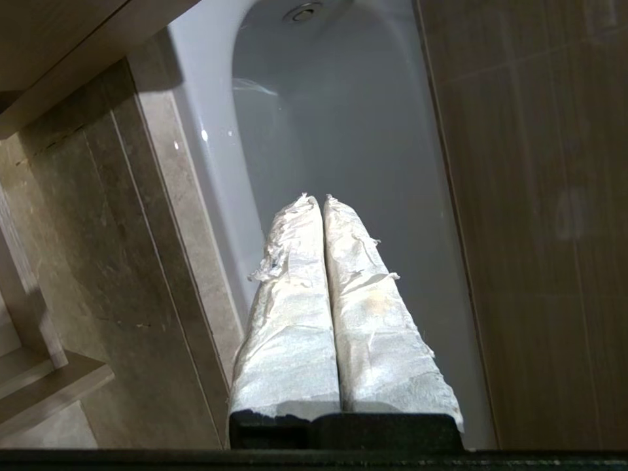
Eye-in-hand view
<question>What's the depth of pixel column 539, row 76 in this frame? Answer in inches.</question>
<answer>38.6 inches.</answer>
<question>Distance from pixel column 545, row 36 to pixel column 534, row 238? Answer in inches.</question>
<answer>18.2 inches.</answer>
<question>Find the distance between pixel column 388, row 106 and the camera. Answer in inches.</question>
<answer>39.6 inches.</answer>
<question>What is the depth value of pixel column 534, row 238? Answer in inches.</question>
<answer>42.7 inches.</answer>
<question>Which is nearer to us in this shot, pixel column 545, row 36 or pixel column 483, row 167?</question>
<answer>Pixel column 545, row 36.</answer>
<question>Looking at this photo, what's the depth of pixel column 390, row 195? Answer in inches.</question>
<answer>42.8 inches.</answer>
